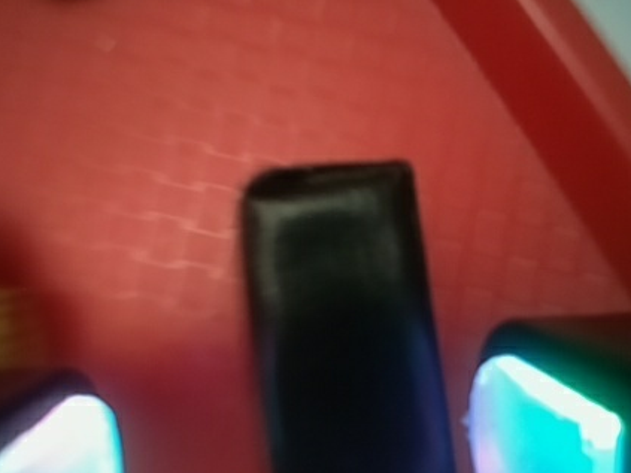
How far does point <123, 93> lie from the point of view of this shot, in centimetres?
=> 10
From where this photo was taken, how far away is point <209, 326>, in centimetres?
=> 10
What is the true 3D distance from point <412, 3> to point <209, 326>, in centimetres?
=> 8
Find the depth of point <518, 172>. Report lengths in centimetres.
=> 11
Need depth of point <412, 3> from the camera. Report lengths in centimetres.
=> 11
